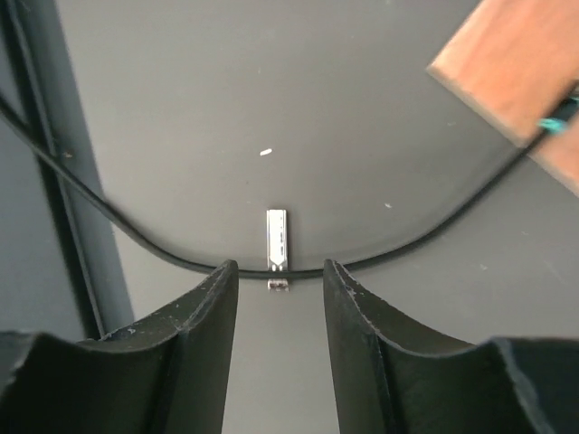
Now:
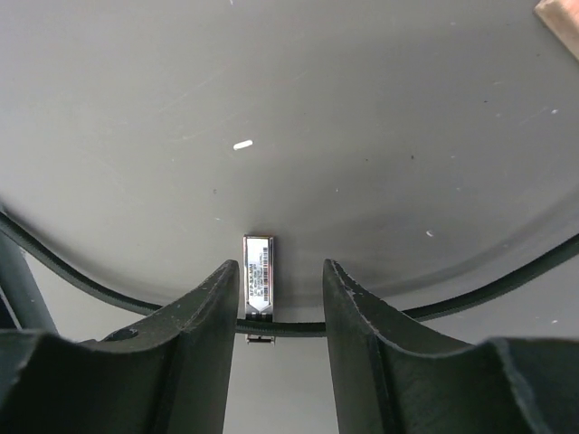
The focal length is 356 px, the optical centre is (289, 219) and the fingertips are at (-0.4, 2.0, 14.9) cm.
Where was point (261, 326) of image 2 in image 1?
[278, 276]
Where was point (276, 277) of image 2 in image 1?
[288, 239]
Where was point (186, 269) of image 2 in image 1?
[226, 239]
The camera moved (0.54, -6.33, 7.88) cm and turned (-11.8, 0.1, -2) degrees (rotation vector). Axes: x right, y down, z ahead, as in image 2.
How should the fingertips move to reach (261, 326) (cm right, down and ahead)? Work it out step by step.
Same point in image 1: (278, 276)
Lens distortion: small
Without the rotation = (278, 276) rotated by (11.8, -0.1, 2) degrees = (277, 202)
Disparity in y = 202 − 326 = -124 px
Pixels from centre = 202 − 219 = -17 px
Depth = (focal length × move down − pixels from centre × move ahead) ÷ disparity = (356 × (-6.33) − (-17) × 7.88) ÷ (-124) = (-2253.48 − (-133.96)) ÷ (-124) = -2119.52 ÷ (-124) = 17.1 cm
Right of the camera = (x − centre x) × depth ÷ focal length = (261 − 289) × 17.1 ÷ 356 = -1.3 cm
Down from the camera = (y − centre y) × depth ÷ focal length = (326 − 219) × 17.1 ÷ 356 = 5.1 cm
From the fingertips = (right, down, depth) − fingertips = (-1.3, 5.1, 17.1) − (-0.4, 2.0, 14.9) = (-0.9, 3.1, 2.2) cm
Is that point where the fingertips would close? no
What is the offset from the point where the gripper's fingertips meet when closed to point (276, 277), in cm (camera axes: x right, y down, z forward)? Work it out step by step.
Same point in image 1: (288, 239)
Lens distortion: small
Without the rotation = (288, 239) rotated by (11.8, -0.1, 2) degrees = (288, 165)
Disparity in y = 165 − 277 = -112 px
Pixels from centre = 165 − 219 = -54 px
Depth = (focal length × move down − pixels from centre × move ahead) ÷ disparity = (356 × (-6.33) − (-54) × 7.88) ÷ (-112) = (-2253.48 − (-425.52)) ÷ (-112) = -1827.96 ÷ (-112) = 16.3 cm
Right of the camera = (x − centre x) × depth ÷ focal length = (276 − 289) × 16.3 ÷ 356 = -0.6 cm
Down from the camera = (y − centre y) × depth ÷ focal length = (277 − 219) × 16.3 ÷ 356 = 2.7 cm
From the fingertips = (right, down, depth) − fingertips = (-0.6, 2.7, 16.3) − (-0.4, 2.0, 14.9) = (-0.2, 0.7, 1.4) cm
Is that point where the fingertips would close? maybe
